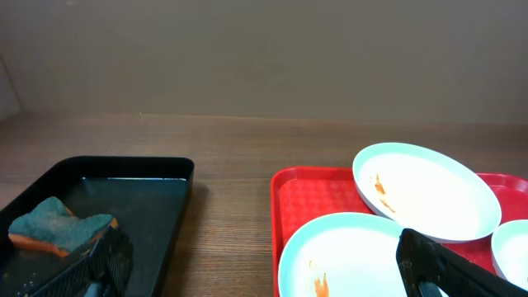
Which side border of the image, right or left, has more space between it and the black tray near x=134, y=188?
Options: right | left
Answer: right
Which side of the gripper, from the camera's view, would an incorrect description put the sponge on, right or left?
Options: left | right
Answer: right
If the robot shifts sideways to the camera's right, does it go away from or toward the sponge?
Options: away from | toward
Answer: away from
